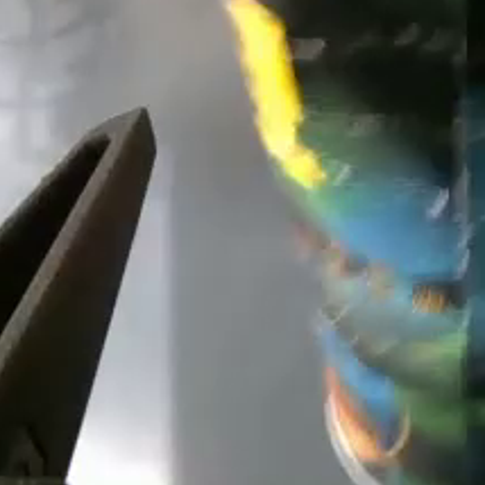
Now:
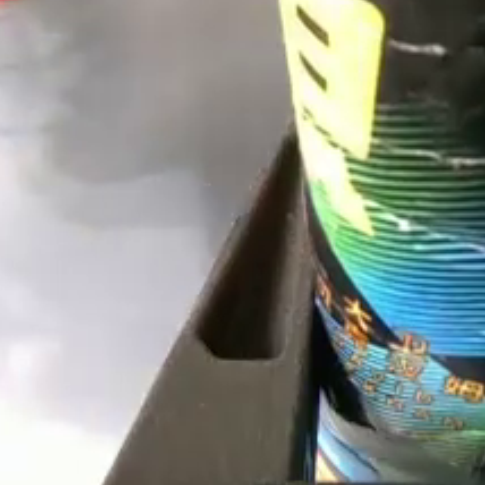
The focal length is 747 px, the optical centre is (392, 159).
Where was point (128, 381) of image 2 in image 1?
hidden
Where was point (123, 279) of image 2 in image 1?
hidden
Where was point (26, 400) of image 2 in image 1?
out of view
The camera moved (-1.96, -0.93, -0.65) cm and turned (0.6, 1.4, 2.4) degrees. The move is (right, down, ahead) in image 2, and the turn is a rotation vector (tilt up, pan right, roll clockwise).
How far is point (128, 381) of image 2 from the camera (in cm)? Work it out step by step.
In image 1: hidden, so can't triangulate
Estimated depth ≈ 20.6 cm
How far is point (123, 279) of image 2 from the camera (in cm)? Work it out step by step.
In image 1: hidden, so can't triangulate
Estimated depth ≈ 22.9 cm
